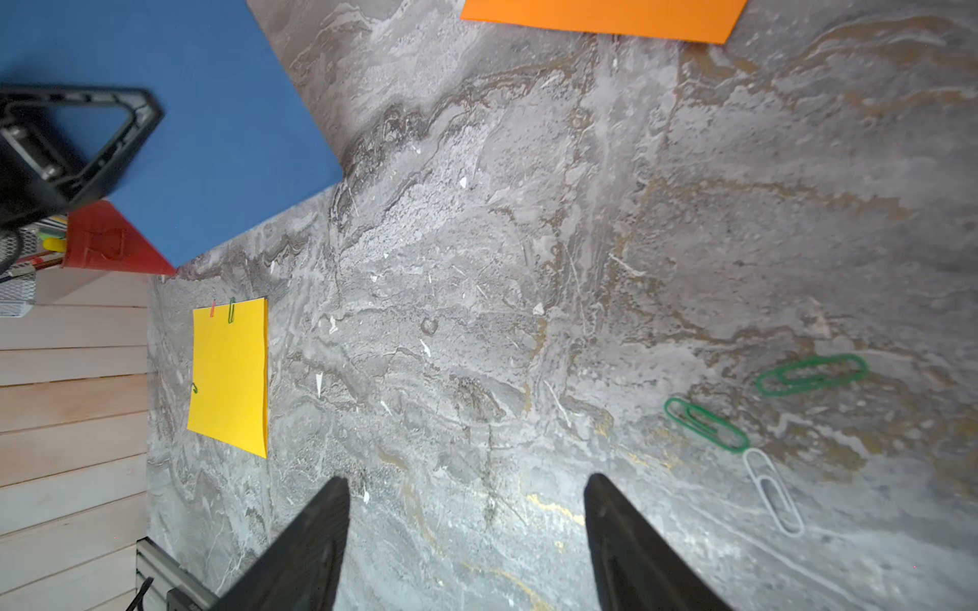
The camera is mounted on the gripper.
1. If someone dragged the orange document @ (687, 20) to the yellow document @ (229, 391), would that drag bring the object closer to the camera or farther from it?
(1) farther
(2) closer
1
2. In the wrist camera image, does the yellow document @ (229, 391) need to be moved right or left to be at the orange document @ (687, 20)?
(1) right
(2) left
1
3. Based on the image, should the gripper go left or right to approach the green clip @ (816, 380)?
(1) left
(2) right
2
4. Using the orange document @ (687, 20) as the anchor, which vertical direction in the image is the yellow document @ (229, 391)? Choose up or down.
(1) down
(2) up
1
